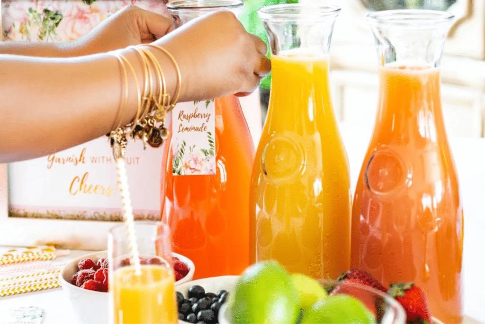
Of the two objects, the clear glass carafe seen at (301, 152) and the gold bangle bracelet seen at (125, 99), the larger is the clear glass carafe.
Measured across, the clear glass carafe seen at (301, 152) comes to 3.5 inches.
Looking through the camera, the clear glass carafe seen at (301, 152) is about 37.6 inches away.
